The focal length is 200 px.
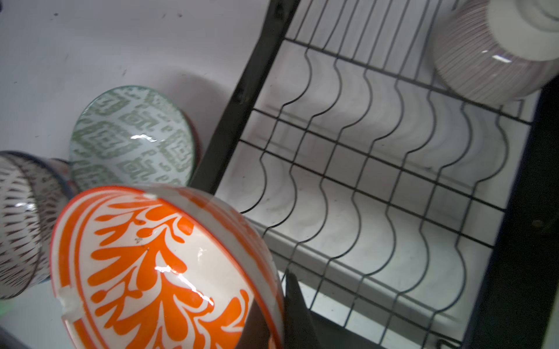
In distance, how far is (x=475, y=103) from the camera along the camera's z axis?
0.677 feet

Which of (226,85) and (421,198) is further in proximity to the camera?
(226,85)

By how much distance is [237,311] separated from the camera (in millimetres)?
111

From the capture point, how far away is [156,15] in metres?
0.29

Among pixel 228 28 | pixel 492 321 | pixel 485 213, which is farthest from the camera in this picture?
pixel 228 28

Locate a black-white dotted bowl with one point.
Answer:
(21, 220)

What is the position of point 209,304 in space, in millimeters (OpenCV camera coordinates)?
(-41, 74, 117)

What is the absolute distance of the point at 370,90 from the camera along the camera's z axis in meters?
0.22

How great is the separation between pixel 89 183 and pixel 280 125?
20.3 centimetres

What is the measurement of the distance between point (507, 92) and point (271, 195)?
0.813 feet

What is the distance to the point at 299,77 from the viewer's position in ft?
0.78

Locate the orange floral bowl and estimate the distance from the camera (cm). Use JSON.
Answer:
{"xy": [151, 265], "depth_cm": 12.0}

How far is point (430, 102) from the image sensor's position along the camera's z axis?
0.21m

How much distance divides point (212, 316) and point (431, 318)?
0.20 m

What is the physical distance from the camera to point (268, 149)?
9.13 inches

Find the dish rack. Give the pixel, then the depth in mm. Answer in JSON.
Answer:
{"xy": [242, 99], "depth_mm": 204}

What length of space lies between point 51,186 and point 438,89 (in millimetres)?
383

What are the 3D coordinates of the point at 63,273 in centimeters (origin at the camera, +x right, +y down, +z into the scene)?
(-10.5, 4.6, 9.5)

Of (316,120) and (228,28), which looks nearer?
(316,120)

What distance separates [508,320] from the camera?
158mm
